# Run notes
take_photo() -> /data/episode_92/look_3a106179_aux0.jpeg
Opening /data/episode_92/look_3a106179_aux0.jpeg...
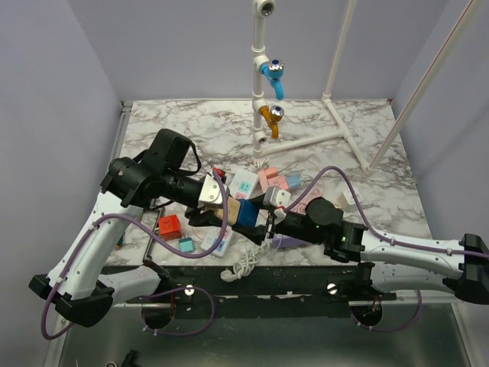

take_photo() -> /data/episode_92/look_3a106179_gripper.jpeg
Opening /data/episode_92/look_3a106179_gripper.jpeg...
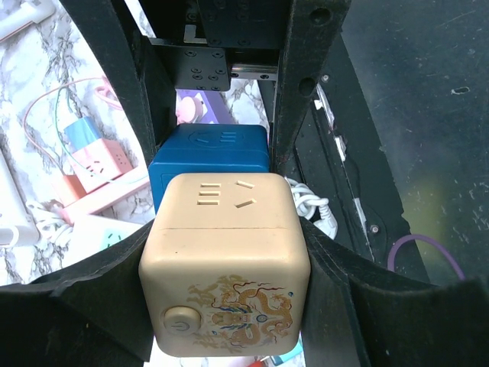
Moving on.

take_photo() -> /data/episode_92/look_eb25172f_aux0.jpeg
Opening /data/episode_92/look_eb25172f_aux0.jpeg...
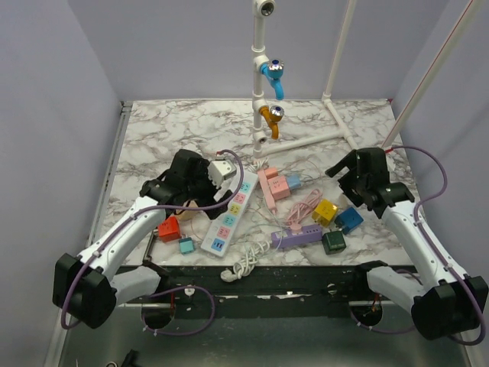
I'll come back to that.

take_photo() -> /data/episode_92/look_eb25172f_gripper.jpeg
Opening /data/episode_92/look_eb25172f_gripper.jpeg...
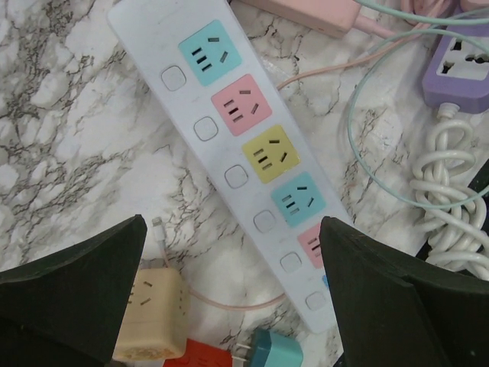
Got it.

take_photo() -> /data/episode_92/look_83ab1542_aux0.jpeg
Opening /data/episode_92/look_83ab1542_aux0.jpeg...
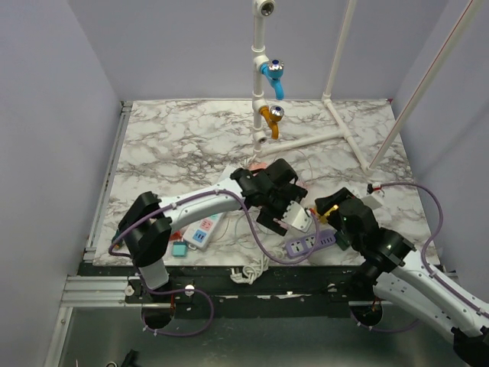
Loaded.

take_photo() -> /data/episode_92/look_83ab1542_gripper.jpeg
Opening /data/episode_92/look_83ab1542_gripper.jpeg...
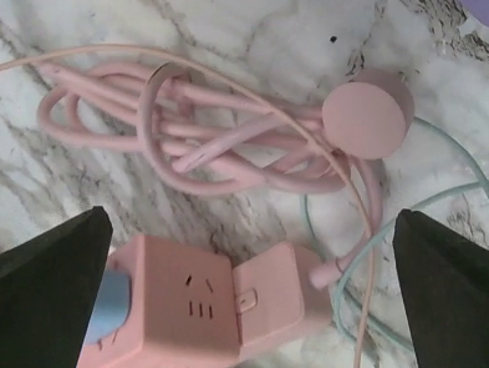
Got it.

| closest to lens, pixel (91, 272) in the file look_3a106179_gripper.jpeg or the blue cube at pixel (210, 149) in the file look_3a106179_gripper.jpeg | Pixel (91, 272) in the file look_3a106179_gripper.jpeg |
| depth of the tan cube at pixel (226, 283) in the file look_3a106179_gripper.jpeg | 95 mm |
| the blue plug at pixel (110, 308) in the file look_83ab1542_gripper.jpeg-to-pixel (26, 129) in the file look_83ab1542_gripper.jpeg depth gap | 109 mm |
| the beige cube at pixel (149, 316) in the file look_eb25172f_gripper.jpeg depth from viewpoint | 217 mm |
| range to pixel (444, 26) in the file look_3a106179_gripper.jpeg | 461 mm |
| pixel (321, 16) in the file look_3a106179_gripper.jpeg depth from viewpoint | 113 mm |
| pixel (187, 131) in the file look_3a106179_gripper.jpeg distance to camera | 173 mm |
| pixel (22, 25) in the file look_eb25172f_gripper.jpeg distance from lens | 265 mm |
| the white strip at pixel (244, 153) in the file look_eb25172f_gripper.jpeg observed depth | 225 mm |
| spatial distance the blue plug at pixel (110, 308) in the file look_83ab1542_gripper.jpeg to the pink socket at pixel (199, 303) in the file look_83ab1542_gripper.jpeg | 45 mm |
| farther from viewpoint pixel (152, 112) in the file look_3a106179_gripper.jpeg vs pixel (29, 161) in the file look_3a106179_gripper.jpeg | Pixel (29, 161) in the file look_3a106179_gripper.jpeg |
